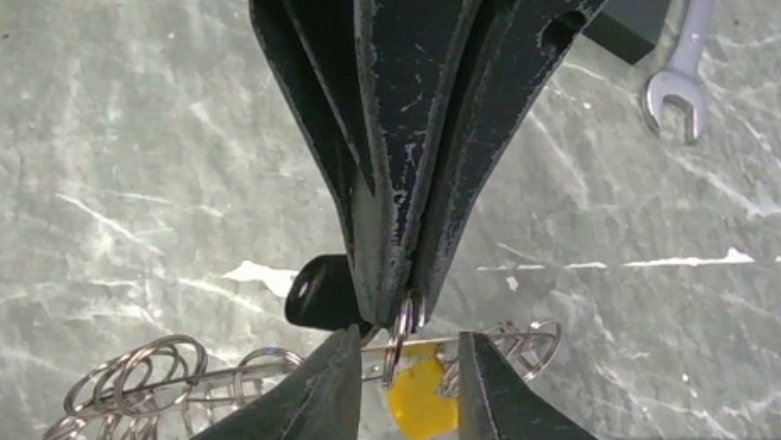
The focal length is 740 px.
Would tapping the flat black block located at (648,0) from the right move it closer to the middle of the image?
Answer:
yes
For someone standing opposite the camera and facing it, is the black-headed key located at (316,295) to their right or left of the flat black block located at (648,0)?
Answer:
right
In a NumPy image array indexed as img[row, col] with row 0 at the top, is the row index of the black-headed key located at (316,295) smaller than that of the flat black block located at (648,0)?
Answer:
no
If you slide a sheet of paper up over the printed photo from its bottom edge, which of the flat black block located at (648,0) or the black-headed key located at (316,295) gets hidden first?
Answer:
the black-headed key
